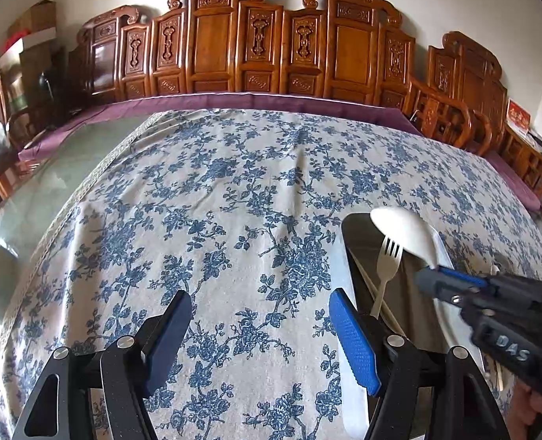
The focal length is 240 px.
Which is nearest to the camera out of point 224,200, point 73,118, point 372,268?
point 372,268

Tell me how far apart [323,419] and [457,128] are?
1.005m

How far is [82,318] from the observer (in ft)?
0.581

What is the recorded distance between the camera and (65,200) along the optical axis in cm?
30.8

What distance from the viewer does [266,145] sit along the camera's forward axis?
0.434 metres

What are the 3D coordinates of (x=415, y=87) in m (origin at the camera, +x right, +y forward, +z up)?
(0.731, 0.930, 0.673)

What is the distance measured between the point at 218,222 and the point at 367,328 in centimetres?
23.2

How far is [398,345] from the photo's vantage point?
70 mm

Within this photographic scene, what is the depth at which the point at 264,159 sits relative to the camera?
39.6 centimetres

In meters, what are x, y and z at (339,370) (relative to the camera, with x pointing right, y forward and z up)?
(0.060, 0.173, -0.128)

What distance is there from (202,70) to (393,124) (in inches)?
37.67

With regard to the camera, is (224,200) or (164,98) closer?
(224,200)

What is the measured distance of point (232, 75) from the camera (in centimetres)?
105.4

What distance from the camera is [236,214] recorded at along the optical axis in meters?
0.300

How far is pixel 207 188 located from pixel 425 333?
0.329 m

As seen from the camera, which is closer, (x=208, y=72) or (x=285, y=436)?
(x=285, y=436)

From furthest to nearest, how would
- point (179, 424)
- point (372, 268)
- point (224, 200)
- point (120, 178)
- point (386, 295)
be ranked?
point (120, 178), point (224, 200), point (372, 268), point (386, 295), point (179, 424)

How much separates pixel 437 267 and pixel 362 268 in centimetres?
10.7

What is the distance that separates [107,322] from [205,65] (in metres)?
1.245

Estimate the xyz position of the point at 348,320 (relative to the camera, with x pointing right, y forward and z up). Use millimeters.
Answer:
(34, 94, -43)

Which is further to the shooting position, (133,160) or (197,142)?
(197,142)

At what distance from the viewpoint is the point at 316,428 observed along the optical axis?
0.136 m

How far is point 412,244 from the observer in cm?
15.0
